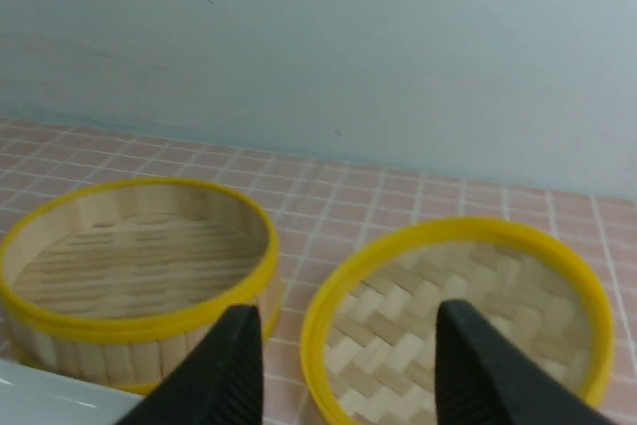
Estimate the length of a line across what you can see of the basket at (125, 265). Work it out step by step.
Actual size ≈ 20.4 cm
Edge pixels: (5, 318), (277, 249)
Size in pixels = sqrt((277 - 5)^2 + (318 - 249)^2) = 281 px
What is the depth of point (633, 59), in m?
0.677
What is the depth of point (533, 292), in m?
0.498
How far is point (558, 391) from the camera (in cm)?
8.4
